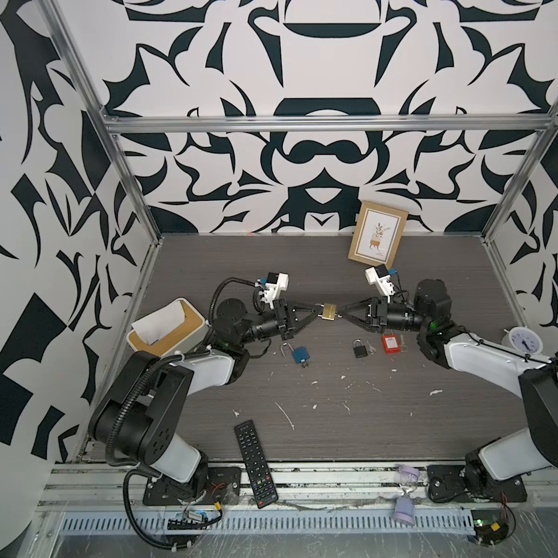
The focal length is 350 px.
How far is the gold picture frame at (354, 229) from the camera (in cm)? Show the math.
Physical size ≈ 19.4 cm
Opposite edges: (347, 258), (362, 200)
Apparent size = √((362 - 347)² + (258 - 200)²) = 60 px
Depth = focal length · physical size / apparent size = 350 · 19.4 / 60 = 113.2 cm
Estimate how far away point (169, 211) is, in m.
1.222
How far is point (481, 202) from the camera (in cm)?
118.0
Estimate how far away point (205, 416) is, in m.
0.860
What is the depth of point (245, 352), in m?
0.710
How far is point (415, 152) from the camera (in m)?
1.052
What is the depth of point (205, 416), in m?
0.860
